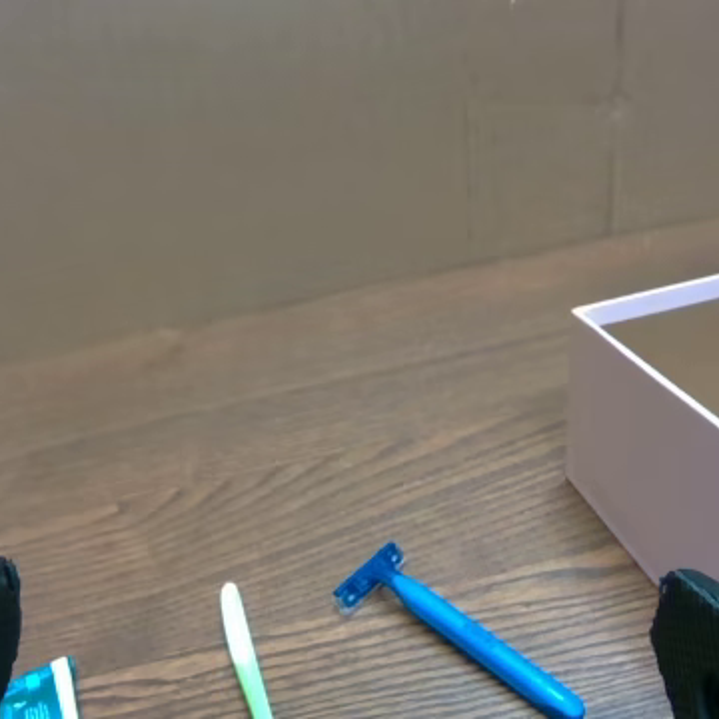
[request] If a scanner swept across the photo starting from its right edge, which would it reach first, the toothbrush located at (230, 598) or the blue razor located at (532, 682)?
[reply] the blue razor
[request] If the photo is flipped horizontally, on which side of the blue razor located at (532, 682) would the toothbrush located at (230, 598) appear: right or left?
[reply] right
